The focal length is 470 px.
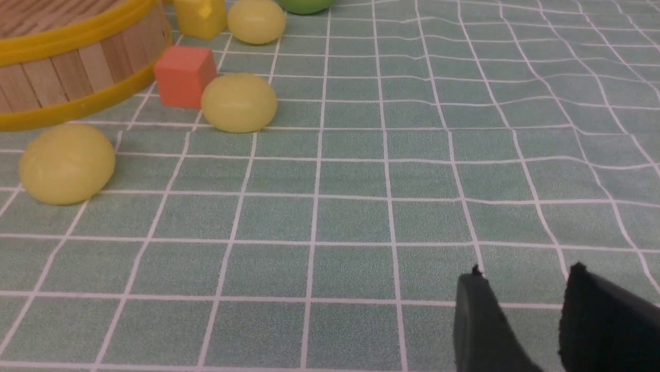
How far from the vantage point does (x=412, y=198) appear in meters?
0.301

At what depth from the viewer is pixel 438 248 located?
0.885ft

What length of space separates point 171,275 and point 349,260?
10.0 cm

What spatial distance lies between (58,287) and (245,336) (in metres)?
0.112

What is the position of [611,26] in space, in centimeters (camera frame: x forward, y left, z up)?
(46.6, -27.8, 15.8)

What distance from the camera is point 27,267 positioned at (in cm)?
27.4

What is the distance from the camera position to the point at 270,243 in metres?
0.279

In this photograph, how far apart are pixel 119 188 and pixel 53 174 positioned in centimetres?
4.1

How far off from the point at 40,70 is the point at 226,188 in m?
0.163

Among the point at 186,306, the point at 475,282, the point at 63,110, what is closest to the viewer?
the point at 475,282

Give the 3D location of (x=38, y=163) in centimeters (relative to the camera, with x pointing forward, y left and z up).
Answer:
(29.3, 17.7, 1.4)

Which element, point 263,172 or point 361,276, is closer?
point 361,276

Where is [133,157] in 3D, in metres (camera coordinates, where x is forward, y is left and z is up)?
(0.345, 0.141, 0.021)

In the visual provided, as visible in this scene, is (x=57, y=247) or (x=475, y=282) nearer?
(x=475, y=282)

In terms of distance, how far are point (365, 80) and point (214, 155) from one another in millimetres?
149

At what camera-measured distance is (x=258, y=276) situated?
0.857 ft

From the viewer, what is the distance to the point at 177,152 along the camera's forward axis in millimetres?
347

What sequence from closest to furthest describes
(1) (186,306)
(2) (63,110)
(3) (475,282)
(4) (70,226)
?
(3) (475,282) → (1) (186,306) → (4) (70,226) → (2) (63,110)

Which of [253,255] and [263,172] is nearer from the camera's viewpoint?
[253,255]

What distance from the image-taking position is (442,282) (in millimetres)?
252

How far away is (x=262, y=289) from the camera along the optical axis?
0.255 m

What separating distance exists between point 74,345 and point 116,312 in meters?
0.024

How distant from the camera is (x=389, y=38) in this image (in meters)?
0.466
